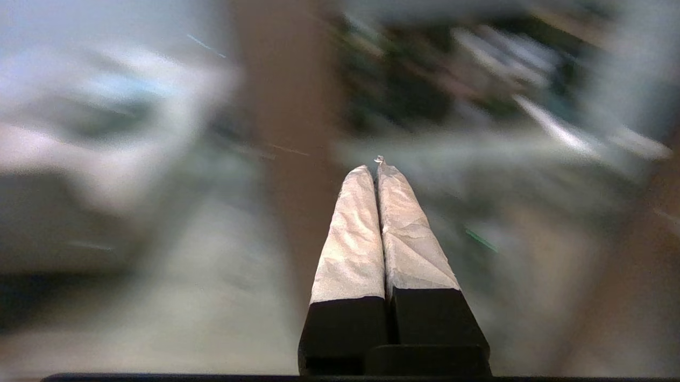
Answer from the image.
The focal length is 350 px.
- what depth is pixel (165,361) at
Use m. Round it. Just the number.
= 1.5
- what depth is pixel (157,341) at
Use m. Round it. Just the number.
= 1.5
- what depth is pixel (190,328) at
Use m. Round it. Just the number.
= 1.5
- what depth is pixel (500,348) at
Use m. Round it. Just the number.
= 1.2
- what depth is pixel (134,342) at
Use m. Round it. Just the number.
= 1.6
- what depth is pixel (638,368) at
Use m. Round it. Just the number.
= 1.2
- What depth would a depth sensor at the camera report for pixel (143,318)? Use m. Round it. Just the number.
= 1.7
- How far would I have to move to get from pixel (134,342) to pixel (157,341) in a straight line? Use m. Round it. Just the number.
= 0.1
